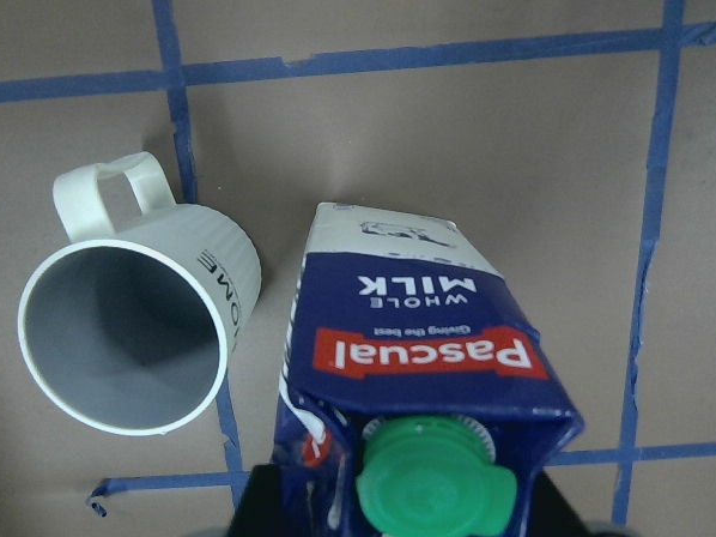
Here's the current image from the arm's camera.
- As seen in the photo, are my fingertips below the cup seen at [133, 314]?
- yes
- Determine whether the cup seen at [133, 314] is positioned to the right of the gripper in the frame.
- no
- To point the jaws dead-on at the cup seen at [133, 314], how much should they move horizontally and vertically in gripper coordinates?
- 12.9 centimetres left, 2.8 centimetres up
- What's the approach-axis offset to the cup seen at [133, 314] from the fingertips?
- 13.8 centimetres
